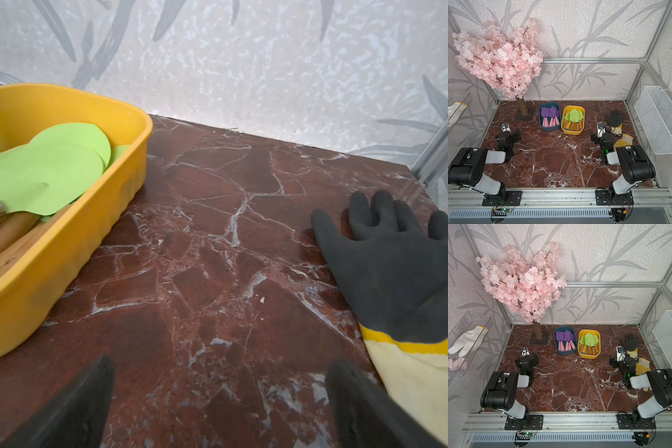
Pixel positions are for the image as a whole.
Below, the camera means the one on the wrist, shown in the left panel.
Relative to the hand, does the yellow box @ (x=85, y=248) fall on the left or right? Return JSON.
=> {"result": "left"}
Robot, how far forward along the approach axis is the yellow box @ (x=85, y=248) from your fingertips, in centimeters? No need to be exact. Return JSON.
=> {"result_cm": 10}
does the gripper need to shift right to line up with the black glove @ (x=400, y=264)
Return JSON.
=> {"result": true}
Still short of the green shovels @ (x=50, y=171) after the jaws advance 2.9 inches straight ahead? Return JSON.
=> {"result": true}
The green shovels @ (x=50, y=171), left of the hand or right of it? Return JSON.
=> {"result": "left"}
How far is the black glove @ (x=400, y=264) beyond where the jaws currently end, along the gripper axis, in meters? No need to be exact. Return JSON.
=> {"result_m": 0.12}
